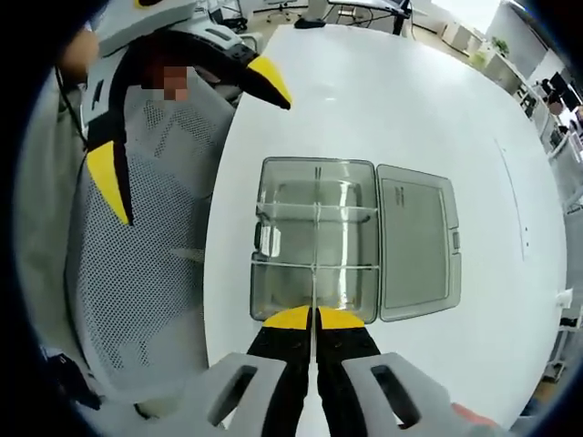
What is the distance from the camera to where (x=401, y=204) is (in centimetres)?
19.9

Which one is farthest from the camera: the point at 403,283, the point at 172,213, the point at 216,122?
the point at 216,122

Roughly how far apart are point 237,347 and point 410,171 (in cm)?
29.7

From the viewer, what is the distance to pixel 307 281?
205 millimetres

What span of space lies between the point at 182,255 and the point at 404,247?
0.275 meters

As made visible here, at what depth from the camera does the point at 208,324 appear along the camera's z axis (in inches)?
7.68

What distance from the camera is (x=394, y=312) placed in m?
0.162

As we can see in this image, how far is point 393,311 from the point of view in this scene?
16.3 centimetres

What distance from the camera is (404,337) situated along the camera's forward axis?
183mm

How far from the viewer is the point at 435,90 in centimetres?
28.8

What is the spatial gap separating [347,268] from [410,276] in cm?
7.3

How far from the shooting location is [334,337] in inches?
2.98

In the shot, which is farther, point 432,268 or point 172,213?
point 172,213

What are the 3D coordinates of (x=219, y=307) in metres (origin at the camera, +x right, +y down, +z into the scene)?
(-0.105, 0.105, 0.200)

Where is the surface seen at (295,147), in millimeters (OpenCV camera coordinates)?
(-15, -99, 247)

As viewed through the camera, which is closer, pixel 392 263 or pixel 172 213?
pixel 392 263

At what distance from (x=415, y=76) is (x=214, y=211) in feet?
1.663
